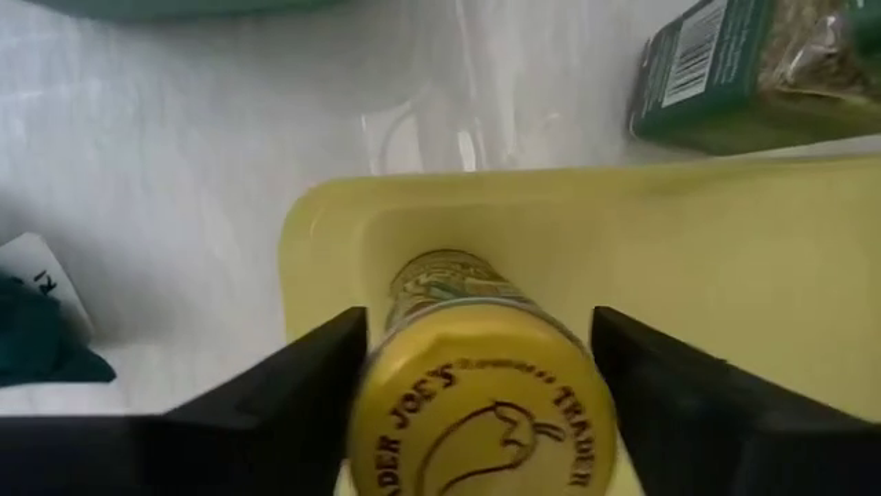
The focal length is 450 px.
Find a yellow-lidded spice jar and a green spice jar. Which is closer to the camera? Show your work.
Yellow-lidded spice jar: pixel (475, 405), depth ≈ 7.4 cm
Green spice jar: pixel (744, 62), depth ≈ 11.0 cm
Comparison: 7.4 < 11.0
Closer: yellow-lidded spice jar
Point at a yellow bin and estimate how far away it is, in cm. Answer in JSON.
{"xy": [716, 262], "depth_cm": 19.9}
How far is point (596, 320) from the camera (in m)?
0.10
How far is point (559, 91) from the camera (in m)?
0.19
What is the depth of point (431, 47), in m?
0.18
